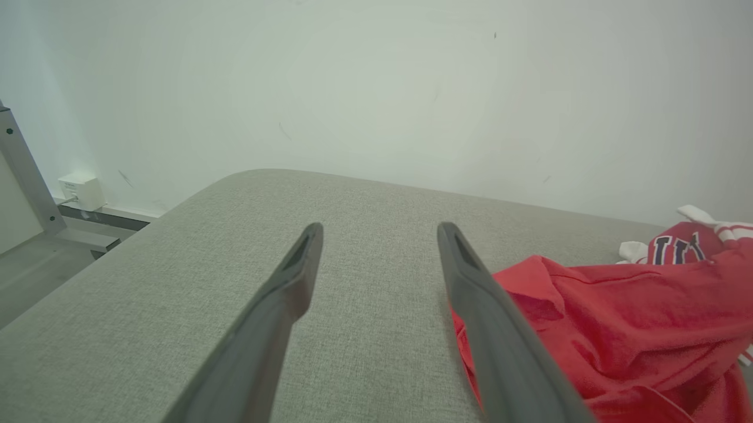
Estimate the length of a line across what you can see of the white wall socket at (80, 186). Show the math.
True size: about 10.9 cm
Edge pixels: (76, 172), (89, 211)
Size in the image = sqrt((89 - 76)^2 + (211 - 172)^2) = 41 px
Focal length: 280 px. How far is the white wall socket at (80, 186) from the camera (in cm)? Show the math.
Distance = focal length * true size / size in the image = 280 * 10.9 / 41 = 74.4 cm
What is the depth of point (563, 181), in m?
0.59
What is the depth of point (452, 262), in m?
0.09
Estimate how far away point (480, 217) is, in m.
0.38
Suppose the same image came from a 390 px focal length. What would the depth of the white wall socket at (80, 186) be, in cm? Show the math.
Distance = focal length * true size / size in the image = 390 * 10.9 / 41 = 103.7 cm
